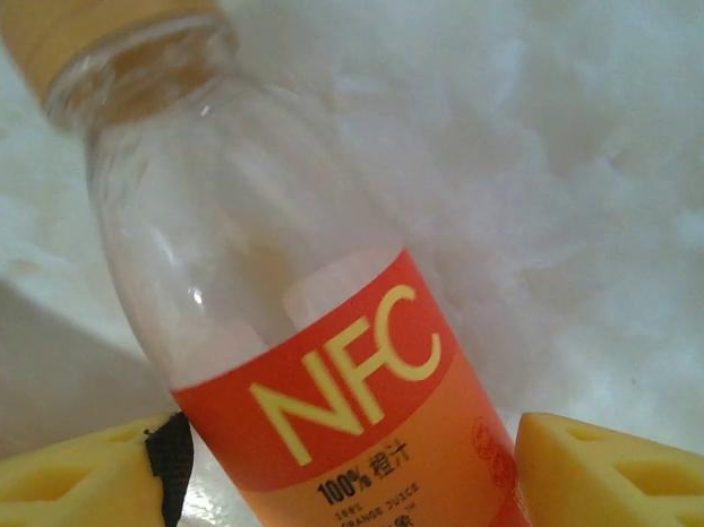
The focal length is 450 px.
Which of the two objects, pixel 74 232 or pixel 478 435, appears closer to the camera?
pixel 478 435

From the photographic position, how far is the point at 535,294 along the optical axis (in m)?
0.134

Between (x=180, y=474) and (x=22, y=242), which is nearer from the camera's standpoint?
(x=180, y=474)

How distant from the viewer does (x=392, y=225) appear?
0.414 feet

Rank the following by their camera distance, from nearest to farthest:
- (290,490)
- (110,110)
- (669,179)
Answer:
(290,490) < (110,110) < (669,179)

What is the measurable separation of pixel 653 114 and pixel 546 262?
54 mm

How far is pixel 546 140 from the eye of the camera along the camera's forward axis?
0.129 meters

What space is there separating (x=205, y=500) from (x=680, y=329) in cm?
15.7

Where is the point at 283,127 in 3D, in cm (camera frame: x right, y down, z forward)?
(-1.9, -3.7, 12.1)

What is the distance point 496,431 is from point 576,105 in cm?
9.5

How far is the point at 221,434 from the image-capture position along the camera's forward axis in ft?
0.276

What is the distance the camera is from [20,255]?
0.118 metres

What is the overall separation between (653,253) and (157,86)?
0.150 metres

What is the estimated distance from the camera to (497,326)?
0.134m

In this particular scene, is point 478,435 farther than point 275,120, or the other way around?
point 275,120

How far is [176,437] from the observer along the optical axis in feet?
0.284

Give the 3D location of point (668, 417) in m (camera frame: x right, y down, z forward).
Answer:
(0.104, 0.051, 0.144)

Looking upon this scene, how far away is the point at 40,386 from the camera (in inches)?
4.84

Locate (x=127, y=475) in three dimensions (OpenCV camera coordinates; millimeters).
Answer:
(-35, 33, 69)

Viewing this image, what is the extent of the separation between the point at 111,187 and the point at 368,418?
0.087 m

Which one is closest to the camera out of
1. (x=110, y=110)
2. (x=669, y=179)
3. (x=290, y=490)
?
(x=290, y=490)

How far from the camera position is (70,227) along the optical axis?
4.68 inches
